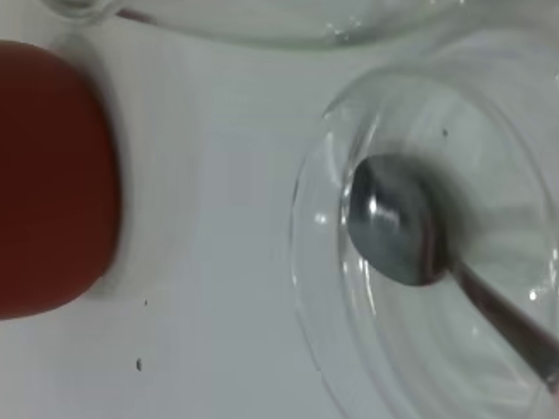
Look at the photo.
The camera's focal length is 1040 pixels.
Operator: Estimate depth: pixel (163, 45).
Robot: roughly 30.7 centimeters
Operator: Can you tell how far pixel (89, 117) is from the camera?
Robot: roughly 33.7 centimeters
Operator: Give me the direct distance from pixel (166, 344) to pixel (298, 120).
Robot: roughly 10.9 centimeters
